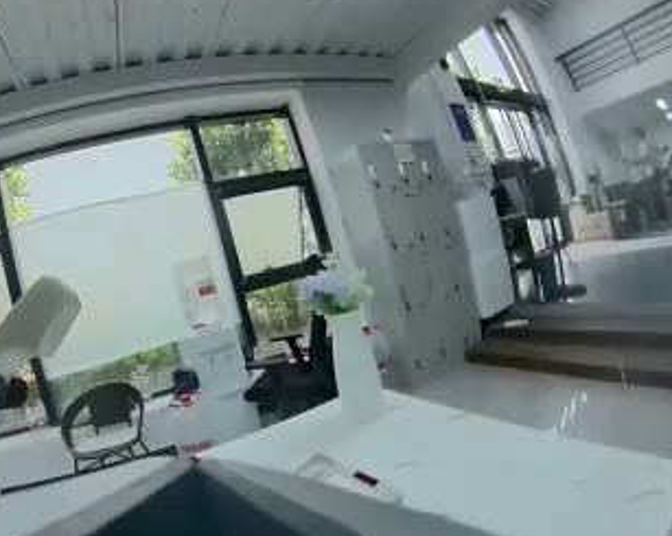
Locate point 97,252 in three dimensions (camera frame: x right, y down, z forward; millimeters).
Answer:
(-1772, -156, 2065)

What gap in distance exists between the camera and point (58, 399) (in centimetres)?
173.9

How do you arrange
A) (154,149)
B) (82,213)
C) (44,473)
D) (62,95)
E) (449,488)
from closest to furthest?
(449,488)
(44,473)
(62,95)
(82,213)
(154,149)

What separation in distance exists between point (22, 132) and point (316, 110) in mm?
2436

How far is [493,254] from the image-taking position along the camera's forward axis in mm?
3205

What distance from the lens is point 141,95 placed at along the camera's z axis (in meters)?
2.11

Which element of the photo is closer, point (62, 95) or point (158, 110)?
point (62, 95)

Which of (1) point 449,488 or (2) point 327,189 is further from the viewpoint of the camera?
(2) point 327,189

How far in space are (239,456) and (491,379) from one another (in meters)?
2.31

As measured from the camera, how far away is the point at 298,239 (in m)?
3.07

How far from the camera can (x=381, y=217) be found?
2.55 meters

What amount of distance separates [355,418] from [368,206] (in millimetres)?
2066

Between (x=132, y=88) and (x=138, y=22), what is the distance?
1.651 feet

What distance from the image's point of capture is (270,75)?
2.67 m

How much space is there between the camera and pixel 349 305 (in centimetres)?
67.6

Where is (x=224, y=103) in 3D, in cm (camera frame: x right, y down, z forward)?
(-86.8, -144.2, 262.1)

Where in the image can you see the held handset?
[20,331]

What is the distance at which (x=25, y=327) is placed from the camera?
5.69 inches
